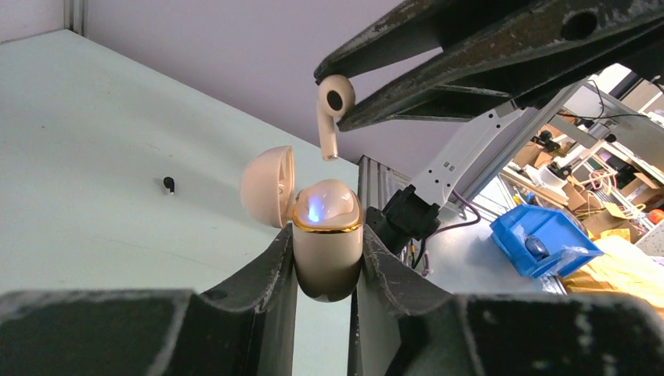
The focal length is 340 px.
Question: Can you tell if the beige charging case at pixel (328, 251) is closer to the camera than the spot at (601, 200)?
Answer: yes

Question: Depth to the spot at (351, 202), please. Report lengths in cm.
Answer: approx. 10.6 cm

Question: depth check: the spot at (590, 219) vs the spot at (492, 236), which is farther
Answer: the spot at (590, 219)

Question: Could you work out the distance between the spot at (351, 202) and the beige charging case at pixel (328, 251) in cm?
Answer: approx. 1.8 cm

